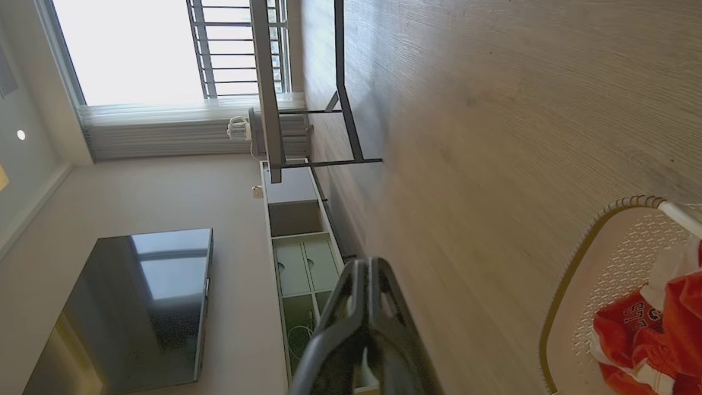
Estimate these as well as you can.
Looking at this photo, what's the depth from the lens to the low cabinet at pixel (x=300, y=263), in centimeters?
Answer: The low cabinet at pixel (x=300, y=263) sits about 186.5 cm away.
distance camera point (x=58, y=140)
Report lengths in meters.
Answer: 3.211 m from the camera.
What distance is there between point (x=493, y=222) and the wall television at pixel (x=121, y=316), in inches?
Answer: Just about 73.5 in.
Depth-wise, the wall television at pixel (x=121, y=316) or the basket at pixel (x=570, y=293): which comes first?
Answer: The basket is the nearer one.
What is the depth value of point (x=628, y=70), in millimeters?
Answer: I'd estimate 486 mm.
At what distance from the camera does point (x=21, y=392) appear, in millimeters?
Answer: Looks like 1600 mm.
